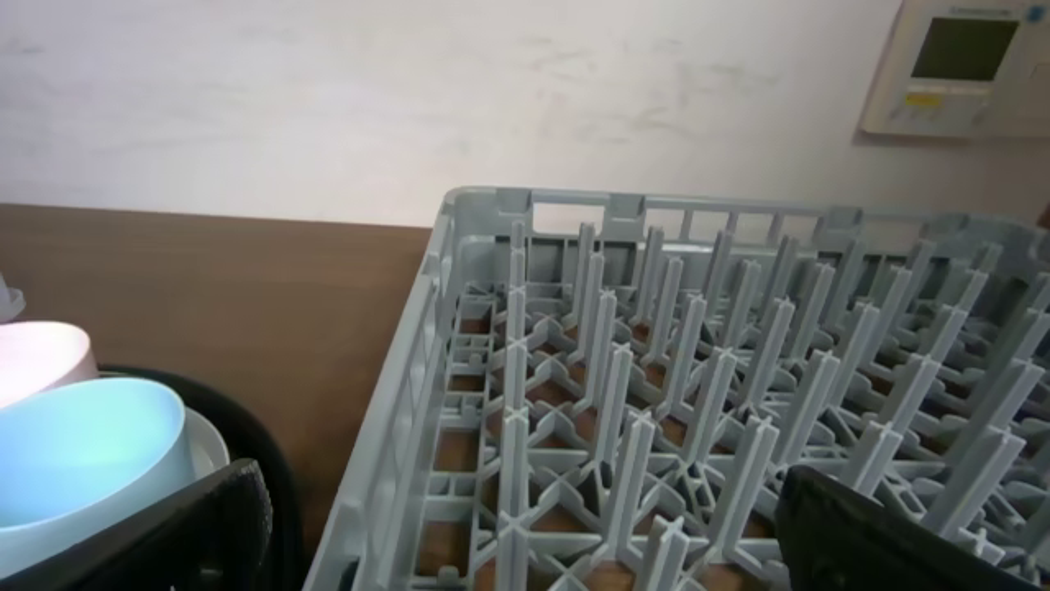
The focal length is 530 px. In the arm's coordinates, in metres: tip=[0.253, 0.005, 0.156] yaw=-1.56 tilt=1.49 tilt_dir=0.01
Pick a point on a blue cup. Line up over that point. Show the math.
Blue cup: pixel (74, 452)
Where the gripper would land: below the picture
Gap right in the picture ≈ -0.175 m
Gap up in the picture ≈ 0.085 m
Picture right, in the arm's axes = (cos(yaw), sin(yaw)) = (cos(-1.56), sin(-1.56)) = (0.011, -1.000)
Picture up, in the arm's axes = (-sin(yaw), cos(yaw)) = (1.000, 0.011)
Move = gap right × picture right + gap up × picture up = -0.175 × (0.011, -1.000) + 0.085 × (1.000, 0.011) = (0.083, 0.176) m
Goal = tip + move = (0.253, 0.005) + (0.083, 0.176) = (0.336, 0.181) m
Distance to move = √(0.083² + 0.176²) = 0.195 m
Lined up to begin with (within 0.02 m)? 0.195 ≥ 0.02, so no
